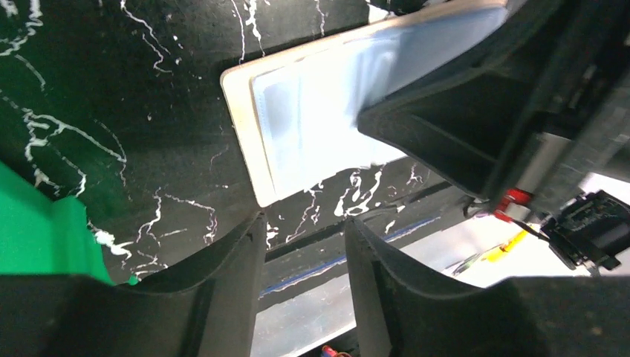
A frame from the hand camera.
Query: depth from camera for the spot at pixel (490, 172)
Tell me briefly.
Result: The spot at pixel (490, 172) lies at roughly 5.7 inches from the camera.
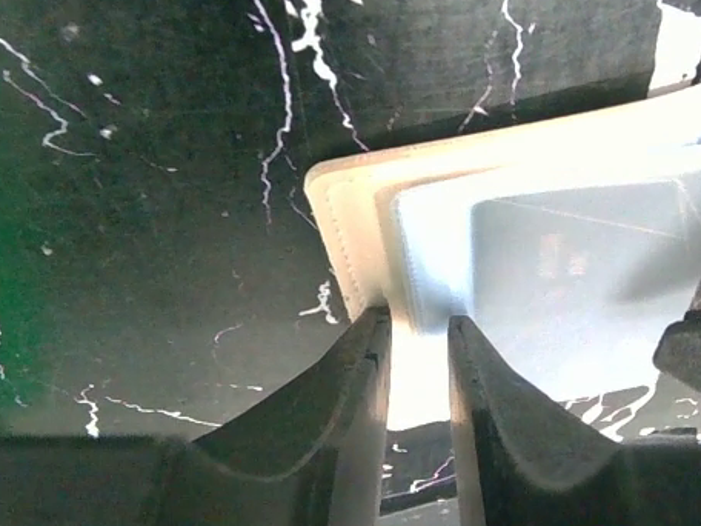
Query: depth from camera for the spot at pixel (360, 325)
Tell me briefly.
Result: The spot at pixel (360, 325) lies at roughly 5.3 inches from the camera.
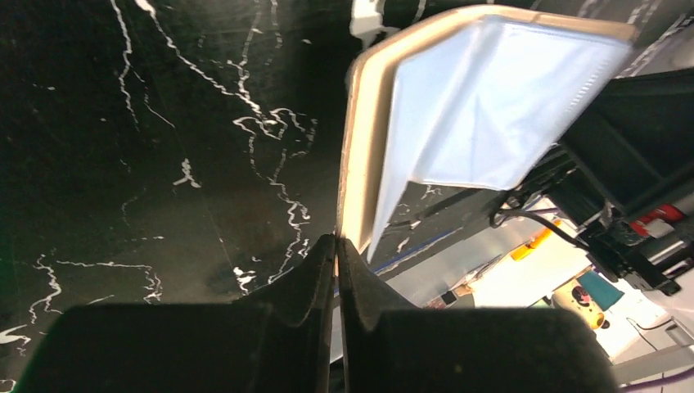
Query: depth from camera for the spot at pixel (432, 250)
Tell me briefly.
Result: The spot at pixel (432, 250) lies at roughly 16.0 inches from the camera.
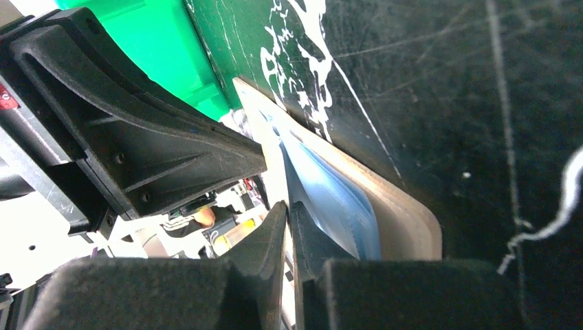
Query: depth from camera for the spot at pixel (133, 163)
Tell me briefly.
Result: The spot at pixel (133, 163) lies at roughly 6.3 inches from the camera.
